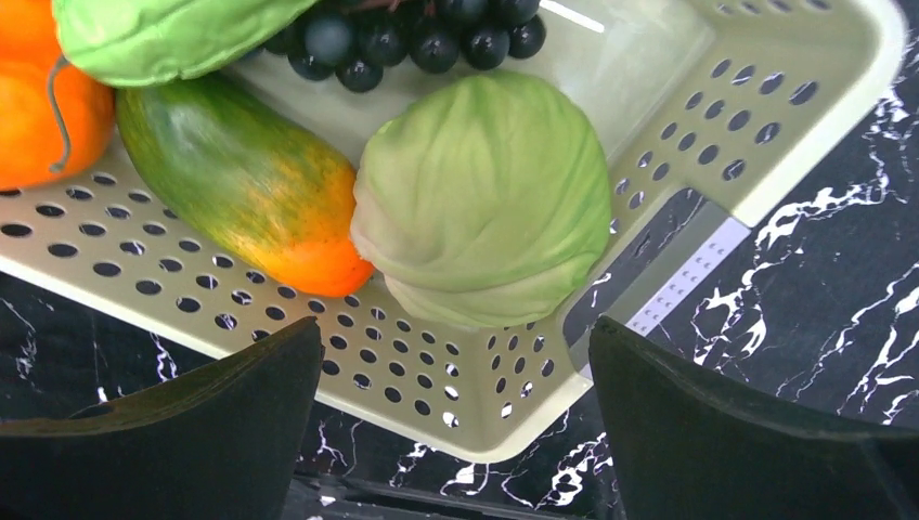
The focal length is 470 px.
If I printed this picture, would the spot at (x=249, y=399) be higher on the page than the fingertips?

No

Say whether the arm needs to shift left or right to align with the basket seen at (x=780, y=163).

Right

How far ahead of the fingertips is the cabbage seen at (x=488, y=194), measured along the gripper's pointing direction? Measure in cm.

Approximately 3.2 centimetres

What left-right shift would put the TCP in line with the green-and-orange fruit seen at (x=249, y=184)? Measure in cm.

7.5 centimetres to the left

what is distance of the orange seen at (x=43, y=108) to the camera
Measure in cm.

Approximately 14.5 centimetres

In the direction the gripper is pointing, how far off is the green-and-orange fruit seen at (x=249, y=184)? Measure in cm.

Approximately 5.4 centimetres

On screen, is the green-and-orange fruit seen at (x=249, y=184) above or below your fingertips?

Above

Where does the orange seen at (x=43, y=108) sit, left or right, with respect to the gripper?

Left

